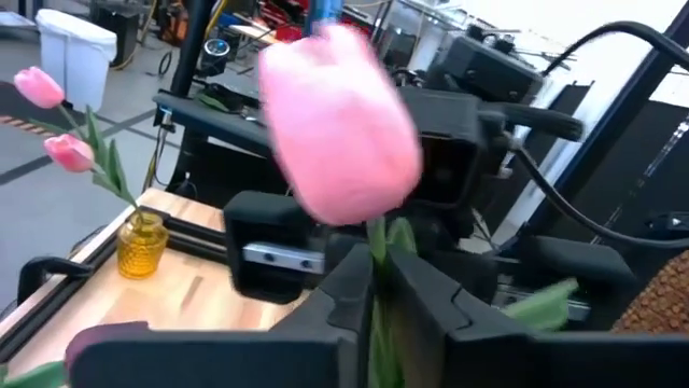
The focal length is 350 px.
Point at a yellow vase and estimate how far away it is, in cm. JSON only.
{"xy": [142, 236], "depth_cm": 54.7}
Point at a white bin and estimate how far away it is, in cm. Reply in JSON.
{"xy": [78, 43], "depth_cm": 246.2}
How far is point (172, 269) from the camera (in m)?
0.615
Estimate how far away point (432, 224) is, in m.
0.164
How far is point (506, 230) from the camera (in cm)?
407.7
